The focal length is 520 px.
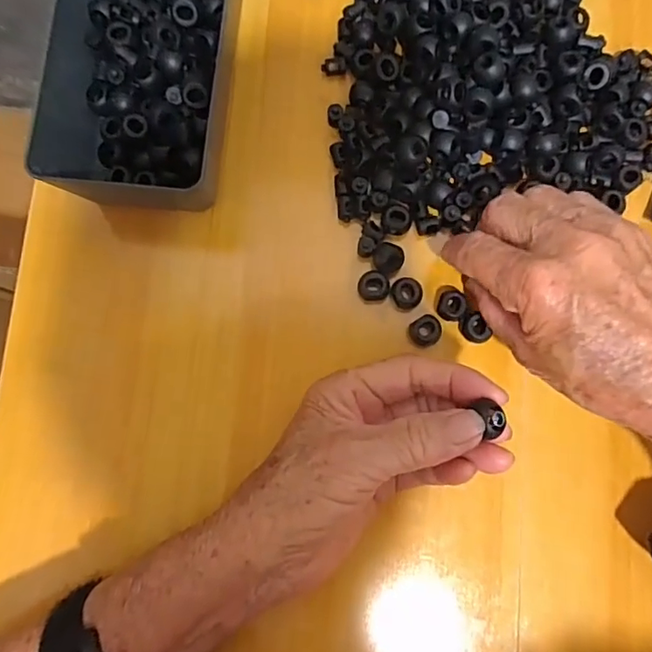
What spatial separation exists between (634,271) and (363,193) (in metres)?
0.15

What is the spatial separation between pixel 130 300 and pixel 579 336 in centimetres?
23.6

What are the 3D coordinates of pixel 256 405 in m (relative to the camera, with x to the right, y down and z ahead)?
(-0.039, 0.044, 0.294)

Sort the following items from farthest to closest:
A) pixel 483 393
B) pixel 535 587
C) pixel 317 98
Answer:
pixel 317 98, pixel 535 587, pixel 483 393

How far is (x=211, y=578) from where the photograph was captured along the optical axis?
0.716 feet

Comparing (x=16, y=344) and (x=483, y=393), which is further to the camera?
(x=16, y=344)

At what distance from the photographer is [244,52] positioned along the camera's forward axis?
1.064 ft

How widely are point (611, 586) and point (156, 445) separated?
0.851 feet

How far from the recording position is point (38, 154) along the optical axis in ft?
0.87

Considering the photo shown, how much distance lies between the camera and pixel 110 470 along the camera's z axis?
0.29 meters

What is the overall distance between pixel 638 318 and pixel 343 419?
13.0cm

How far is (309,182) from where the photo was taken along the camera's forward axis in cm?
31.1

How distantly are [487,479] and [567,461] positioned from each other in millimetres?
47

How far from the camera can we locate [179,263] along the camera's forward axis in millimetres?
305

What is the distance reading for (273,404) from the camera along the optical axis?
0.29 m

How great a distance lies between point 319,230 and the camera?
0.31 m

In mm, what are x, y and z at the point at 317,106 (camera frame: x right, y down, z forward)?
(-5, -136, 320)

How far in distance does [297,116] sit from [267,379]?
0.16 m

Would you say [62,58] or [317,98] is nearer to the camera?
[62,58]

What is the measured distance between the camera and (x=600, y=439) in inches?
11.25

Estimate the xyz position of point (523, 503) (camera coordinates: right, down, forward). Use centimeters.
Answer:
(11.0, 9.9, 28.6)

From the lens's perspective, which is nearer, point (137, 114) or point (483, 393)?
point (483, 393)

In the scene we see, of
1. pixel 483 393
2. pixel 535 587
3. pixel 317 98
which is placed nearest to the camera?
pixel 483 393
